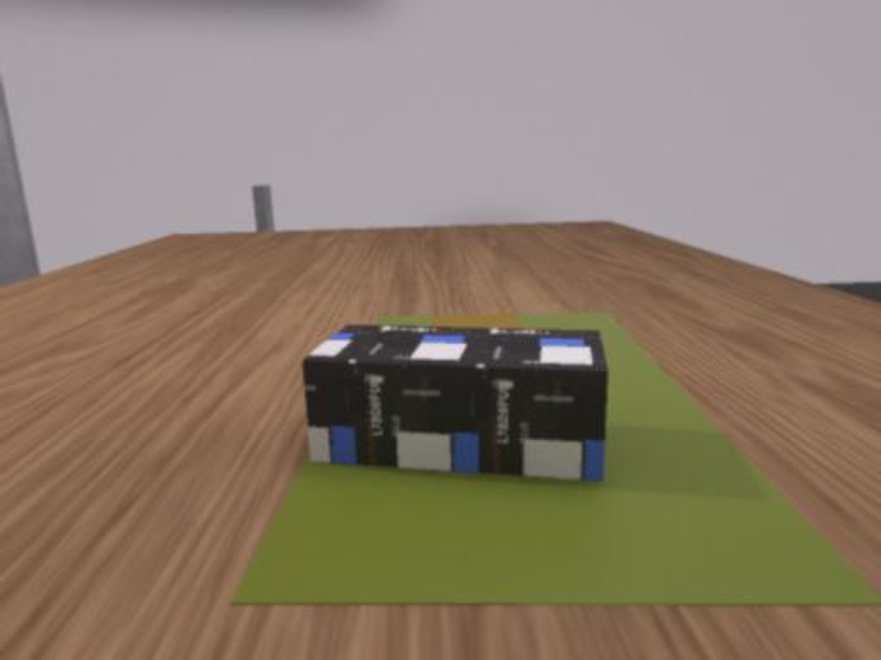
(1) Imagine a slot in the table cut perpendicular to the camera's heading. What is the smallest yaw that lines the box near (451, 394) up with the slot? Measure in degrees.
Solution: 11
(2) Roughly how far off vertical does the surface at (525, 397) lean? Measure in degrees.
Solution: 0
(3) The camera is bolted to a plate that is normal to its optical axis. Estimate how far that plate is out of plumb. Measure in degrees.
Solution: 15
